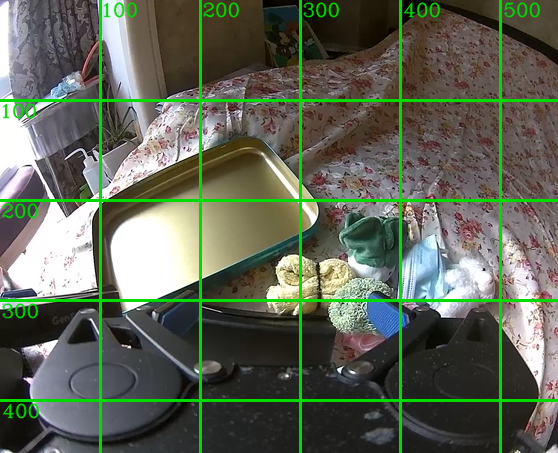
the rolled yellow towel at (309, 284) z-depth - 10.1 inches
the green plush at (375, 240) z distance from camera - 10.1 inches
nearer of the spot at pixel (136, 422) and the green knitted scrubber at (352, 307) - the spot at pixel (136, 422)
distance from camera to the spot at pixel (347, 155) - 17.4 inches
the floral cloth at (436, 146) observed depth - 18.5 inches
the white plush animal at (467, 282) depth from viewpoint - 9.0 inches
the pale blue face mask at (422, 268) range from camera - 9.9 inches
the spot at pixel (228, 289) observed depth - 12.0 inches
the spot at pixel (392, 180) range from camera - 15.4 inches
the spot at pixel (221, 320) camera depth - 8.8 inches
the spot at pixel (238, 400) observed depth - 1.8 inches
